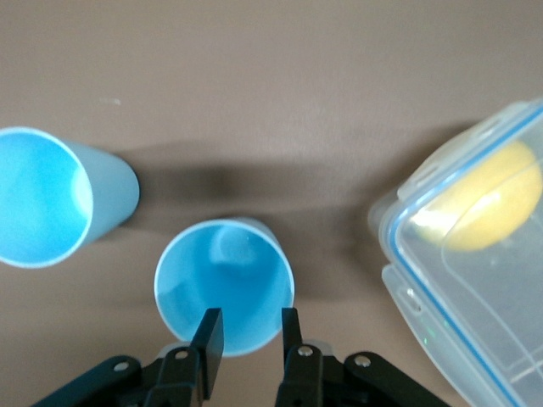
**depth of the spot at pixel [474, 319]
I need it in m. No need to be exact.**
0.26 metres

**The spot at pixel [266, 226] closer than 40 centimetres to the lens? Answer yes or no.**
yes

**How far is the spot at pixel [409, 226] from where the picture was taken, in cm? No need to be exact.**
18 centimetres

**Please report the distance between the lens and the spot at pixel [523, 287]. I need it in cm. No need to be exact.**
25 centimetres

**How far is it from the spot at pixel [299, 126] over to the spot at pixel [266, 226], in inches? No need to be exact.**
3 inches

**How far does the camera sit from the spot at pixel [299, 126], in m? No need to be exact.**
0.25 metres

